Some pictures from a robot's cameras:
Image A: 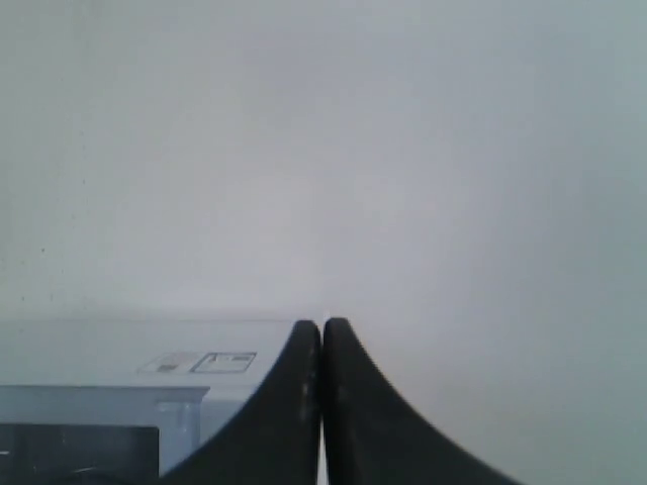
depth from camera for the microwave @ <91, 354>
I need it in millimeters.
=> About 487 mm from the camera.
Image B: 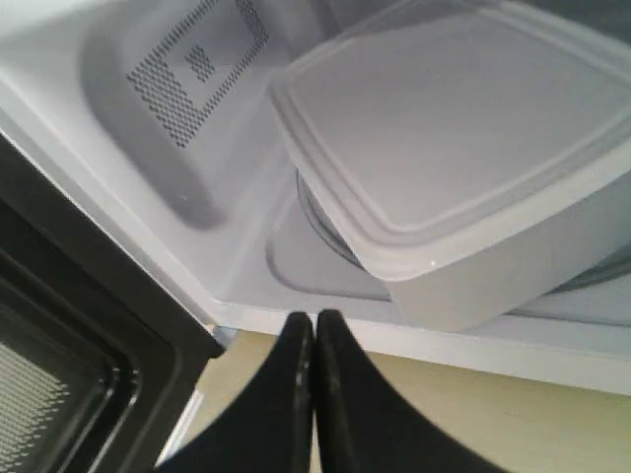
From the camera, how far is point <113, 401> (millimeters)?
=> It's roughly 248 mm from the lens.
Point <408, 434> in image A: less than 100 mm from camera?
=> Yep
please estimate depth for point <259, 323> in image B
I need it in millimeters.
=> Approximately 273 mm.
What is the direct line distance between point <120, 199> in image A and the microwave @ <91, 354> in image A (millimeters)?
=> It's about 236 mm.
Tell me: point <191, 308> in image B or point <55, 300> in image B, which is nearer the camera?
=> It's point <55, 300> in image B.
